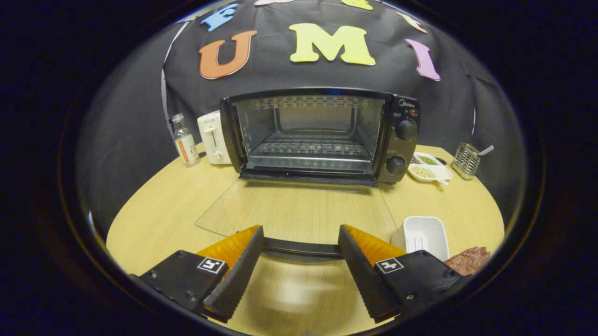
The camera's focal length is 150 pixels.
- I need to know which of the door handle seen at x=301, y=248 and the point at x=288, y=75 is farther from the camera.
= point at x=288, y=75
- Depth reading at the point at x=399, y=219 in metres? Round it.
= 0.19
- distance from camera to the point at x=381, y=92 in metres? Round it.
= 0.17
